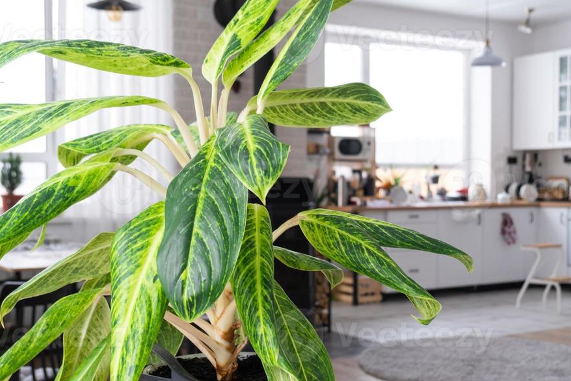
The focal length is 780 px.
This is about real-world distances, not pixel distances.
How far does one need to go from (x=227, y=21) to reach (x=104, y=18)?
2.85 ft

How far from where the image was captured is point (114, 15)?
181 inches

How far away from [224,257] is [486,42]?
6553mm

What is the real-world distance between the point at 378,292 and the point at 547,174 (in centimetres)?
269

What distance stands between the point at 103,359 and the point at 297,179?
3.96m

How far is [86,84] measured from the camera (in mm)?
5057

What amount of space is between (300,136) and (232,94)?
617 mm

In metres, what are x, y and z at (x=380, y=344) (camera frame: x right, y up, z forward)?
(0.60, -0.97, 4.86)

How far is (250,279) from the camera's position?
2.30 feet

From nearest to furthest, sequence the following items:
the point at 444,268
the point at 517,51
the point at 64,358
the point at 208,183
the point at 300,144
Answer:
the point at 208,183
the point at 64,358
the point at 300,144
the point at 444,268
the point at 517,51

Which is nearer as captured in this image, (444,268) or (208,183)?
(208,183)

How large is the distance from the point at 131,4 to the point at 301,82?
1780mm

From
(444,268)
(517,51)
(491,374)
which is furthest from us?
(517,51)

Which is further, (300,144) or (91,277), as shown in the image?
(300,144)

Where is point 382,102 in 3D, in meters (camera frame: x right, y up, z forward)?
(0.10, 0.09, 0.78)

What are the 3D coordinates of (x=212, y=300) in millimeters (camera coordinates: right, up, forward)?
(-52, -79, 564)

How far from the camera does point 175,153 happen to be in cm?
83

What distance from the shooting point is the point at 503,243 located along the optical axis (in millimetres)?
7348

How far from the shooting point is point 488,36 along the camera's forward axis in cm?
812

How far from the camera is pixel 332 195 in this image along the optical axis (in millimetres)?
6934

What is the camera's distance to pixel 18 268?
3388 mm

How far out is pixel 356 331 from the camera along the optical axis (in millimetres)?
5337

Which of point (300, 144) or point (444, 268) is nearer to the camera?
point (300, 144)
